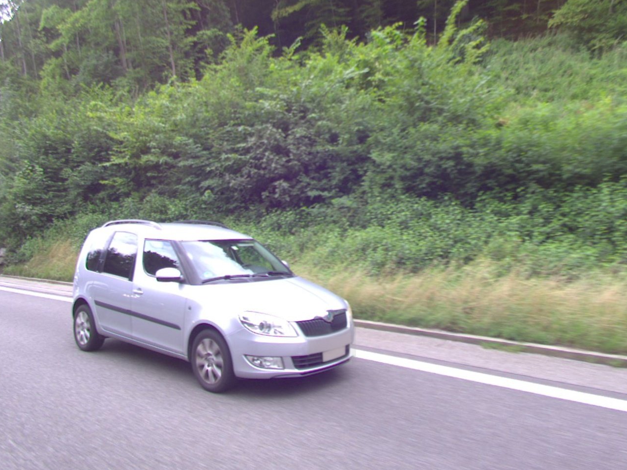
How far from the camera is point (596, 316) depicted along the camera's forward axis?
5.97m

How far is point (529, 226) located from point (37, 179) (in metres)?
18.5

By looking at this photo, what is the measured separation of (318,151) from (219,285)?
8.37m

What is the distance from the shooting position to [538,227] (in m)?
9.51

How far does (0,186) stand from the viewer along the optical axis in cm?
1941

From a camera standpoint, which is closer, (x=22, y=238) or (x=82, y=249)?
(x=82, y=249)

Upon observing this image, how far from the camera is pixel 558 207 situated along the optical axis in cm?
976

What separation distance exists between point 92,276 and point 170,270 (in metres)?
0.98

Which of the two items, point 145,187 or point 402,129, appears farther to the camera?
point 145,187

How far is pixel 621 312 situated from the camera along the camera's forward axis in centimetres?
594

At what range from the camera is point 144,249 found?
733 cm

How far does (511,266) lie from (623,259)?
67.3 inches

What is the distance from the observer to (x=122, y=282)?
5.81 meters

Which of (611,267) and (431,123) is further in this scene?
(431,123)

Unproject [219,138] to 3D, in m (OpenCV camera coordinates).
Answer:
(-2.88, -2.87, 14.93)

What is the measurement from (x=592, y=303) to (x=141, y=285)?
5.53 metres

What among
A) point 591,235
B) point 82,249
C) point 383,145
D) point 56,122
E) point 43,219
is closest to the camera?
point 82,249

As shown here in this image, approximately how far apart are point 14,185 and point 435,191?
16.6 metres

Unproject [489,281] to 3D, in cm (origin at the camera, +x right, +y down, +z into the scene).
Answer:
(298, 77, 836)

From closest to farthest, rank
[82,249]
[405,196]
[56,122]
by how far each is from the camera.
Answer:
1. [82,249]
2. [405,196]
3. [56,122]

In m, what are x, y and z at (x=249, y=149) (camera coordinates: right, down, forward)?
(-1.92, -2.49, 14.69)

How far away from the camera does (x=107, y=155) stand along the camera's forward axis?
19229mm

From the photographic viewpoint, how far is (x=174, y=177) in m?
17.4
